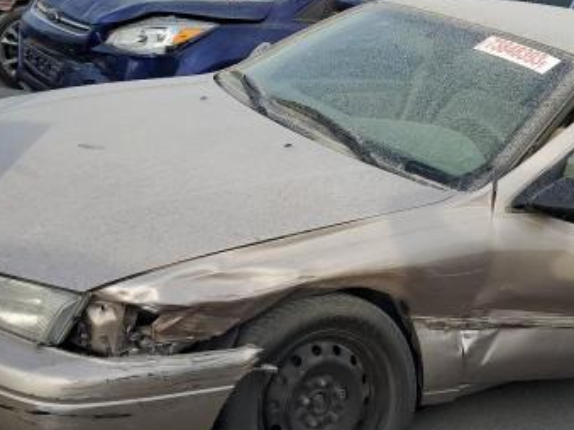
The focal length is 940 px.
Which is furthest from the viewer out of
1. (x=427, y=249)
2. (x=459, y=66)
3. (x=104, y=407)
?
(x=459, y=66)

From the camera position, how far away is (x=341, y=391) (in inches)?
115

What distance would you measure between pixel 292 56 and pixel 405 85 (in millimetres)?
698

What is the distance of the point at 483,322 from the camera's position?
314cm

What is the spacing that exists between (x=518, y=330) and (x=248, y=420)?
3.54 feet

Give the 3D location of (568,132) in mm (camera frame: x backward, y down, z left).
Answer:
(-3236, -287, -976)

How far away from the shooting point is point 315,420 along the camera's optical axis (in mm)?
2894

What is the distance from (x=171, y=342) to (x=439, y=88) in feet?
5.00

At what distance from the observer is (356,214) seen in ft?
9.45

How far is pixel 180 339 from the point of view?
257cm

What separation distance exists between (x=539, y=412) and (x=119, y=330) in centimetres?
207

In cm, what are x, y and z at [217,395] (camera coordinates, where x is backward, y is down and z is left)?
(-259, 50, 19)

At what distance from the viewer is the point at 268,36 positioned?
6145 millimetres

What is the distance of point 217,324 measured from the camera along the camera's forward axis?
259cm

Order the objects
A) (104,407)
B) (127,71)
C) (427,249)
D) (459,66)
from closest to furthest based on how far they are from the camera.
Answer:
(104,407) → (427,249) → (459,66) → (127,71)

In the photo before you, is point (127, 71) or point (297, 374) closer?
point (297, 374)

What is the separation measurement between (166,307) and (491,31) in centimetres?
190

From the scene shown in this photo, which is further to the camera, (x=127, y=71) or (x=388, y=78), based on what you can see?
(x=127, y=71)

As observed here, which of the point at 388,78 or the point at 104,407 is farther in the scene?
the point at 388,78

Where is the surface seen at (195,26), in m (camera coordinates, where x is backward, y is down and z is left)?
(-6.03, -1.17, 0.56)

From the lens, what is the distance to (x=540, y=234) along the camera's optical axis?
314cm

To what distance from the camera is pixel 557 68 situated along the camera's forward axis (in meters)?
3.40

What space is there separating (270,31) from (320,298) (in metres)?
3.68
